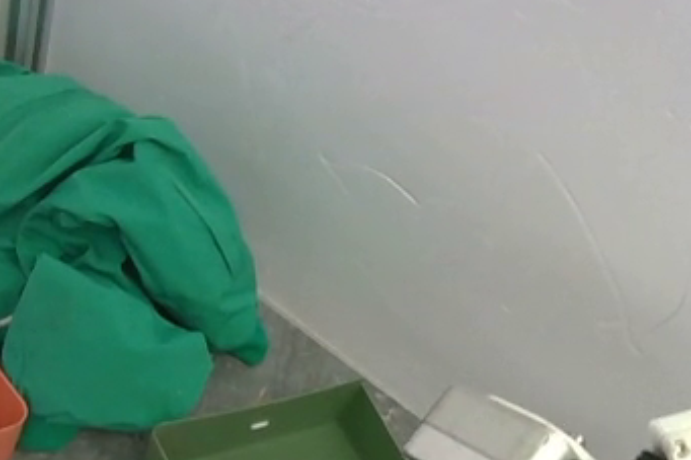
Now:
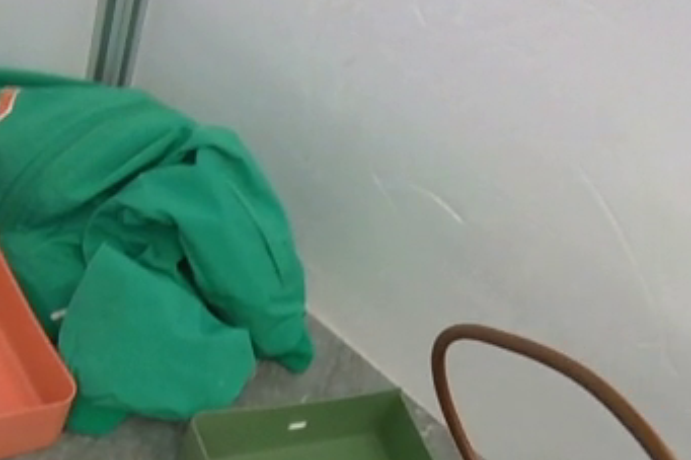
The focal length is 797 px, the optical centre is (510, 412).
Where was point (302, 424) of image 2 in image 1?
[265, 423]
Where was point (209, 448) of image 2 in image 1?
[171, 456]
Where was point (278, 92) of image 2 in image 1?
[213, 67]
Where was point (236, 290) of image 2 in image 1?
[186, 290]
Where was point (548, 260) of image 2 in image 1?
[505, 241]
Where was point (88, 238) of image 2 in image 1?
[21, 241]
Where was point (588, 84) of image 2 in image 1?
[544, 64]
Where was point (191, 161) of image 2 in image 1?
[128, 156]
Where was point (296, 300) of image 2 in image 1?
[248, 292]
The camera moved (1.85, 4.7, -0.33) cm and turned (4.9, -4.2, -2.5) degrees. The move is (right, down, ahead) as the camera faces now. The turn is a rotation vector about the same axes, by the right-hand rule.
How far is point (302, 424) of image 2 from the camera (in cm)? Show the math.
Match in image 1: (265, 423)
Lens distortion: small
Without the rotation = (265, 423) rotated by (-4.9, 4.2, 2.5) degrees = (325, 481)
Disparity in y = 481 - 424 = 57 px
Pixels from centre = 481 - 412 = 69 px
Depth = (focal length * move down - pixels from centre * move ahead) / disparity = (797 * 4.7 - 69 * (-0.33)) / 57 = (3745.9 - (-22.77)) / 57 = 3768.67 / 57 = 66.1 cm
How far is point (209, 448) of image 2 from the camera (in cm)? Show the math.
Match in image 1: (171, 456)
Lens distortion: small
Without the rotation = (171, 456) rotated by (-4.9, 4.2, 2.5) degrees = (233, 509)
Disparity in y = 509 - 448 = 61 px
Pixels from centre = 509 - 412 = 97 px
Depth = (focal length * move down - pixels from centre * move ahead) / disparity = (797 * 4.7 - 97 * (-0.33)) / 61 = (3745.9 - (-32.01)) / 61 = 3777.91 / 61 = 61.9 cm
